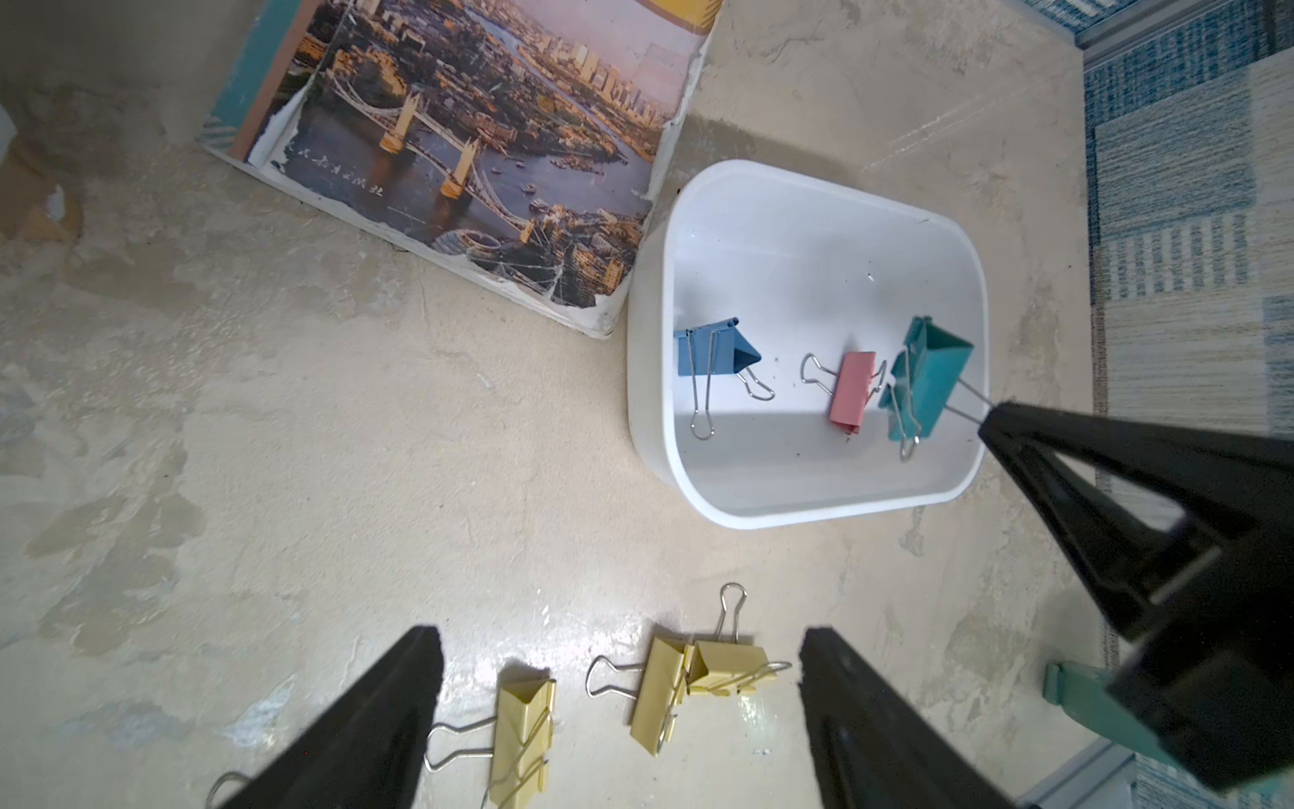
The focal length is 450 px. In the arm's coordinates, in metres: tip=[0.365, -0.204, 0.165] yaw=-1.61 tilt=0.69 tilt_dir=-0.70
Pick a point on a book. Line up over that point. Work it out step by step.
Book: pixel (474, 127)
Going straight down, the gripper lands at: (493, 519)
Offset right in the image ≈ -0.015 m
Offset up in the image ≈ 0.172 m
Image right, in the arm's axes = (cos(yaw), sin(yaw)) = (cos(-1.61), sin(-1.61)) = (-0.039, -0.999)
Image up, in the arm's axes = (-sin(yaw), cos(yaw)) = (0.999, -0.039)
Move = offset right * image right + offset up * image up = -0.015 * (-0.039, -0.999) + 0.172 * (0.999, -0.039) = (0.172, 0.008) m
Goal = tip + move = (0.365, -0.204) + (0.172, 0.008) = (0.537, -0.196) m
Length of the move = sqrt(0.172^2 + 0.008^2) = 0.172 m
Lined up before the move (within 0.02 m)? 0.172 >= 0.02, so no
